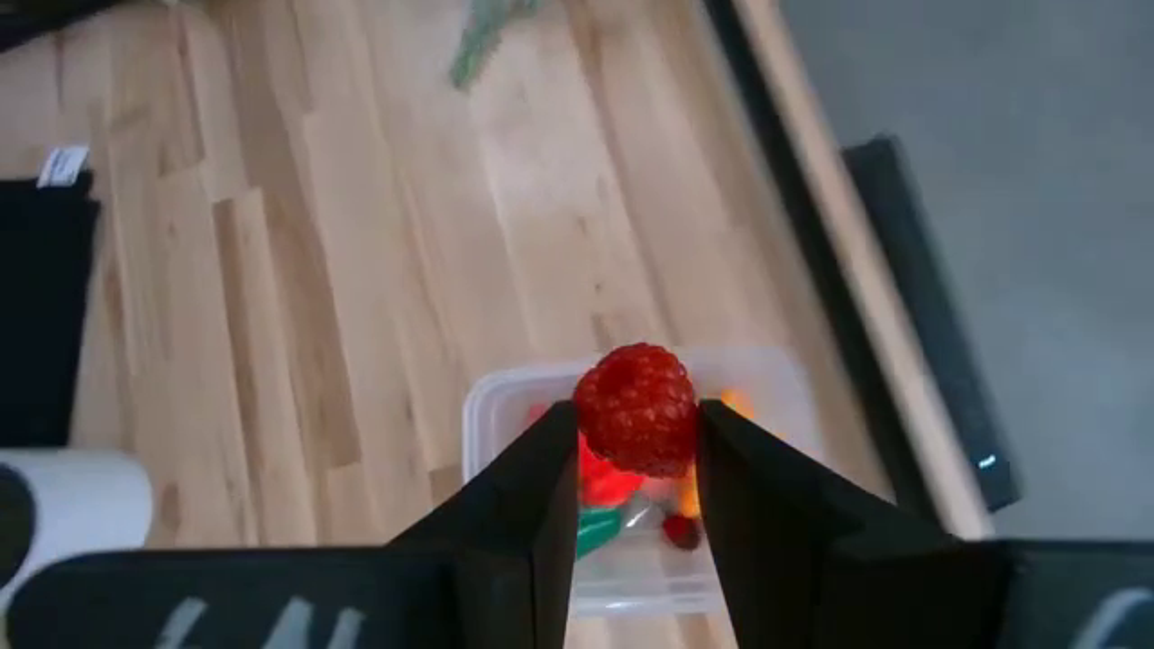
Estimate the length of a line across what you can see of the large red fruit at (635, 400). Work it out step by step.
True size: about 2.4 cm
Endpoints: (635, 345), (635, 471)
Size in the image = 471 - 345 = 126 px
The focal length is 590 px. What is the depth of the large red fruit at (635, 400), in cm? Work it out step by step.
Depth = focal length * true size / size in the image = 590 * 2.4 / 126 = 11.2 cm
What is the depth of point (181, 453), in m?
0.427
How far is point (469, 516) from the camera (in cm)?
6.4
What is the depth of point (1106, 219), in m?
1.217
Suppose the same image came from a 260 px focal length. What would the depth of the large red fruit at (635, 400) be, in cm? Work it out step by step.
Depth = focal length * true size / size in the image = 260 * 2.4 / 126 = 5.0 cm
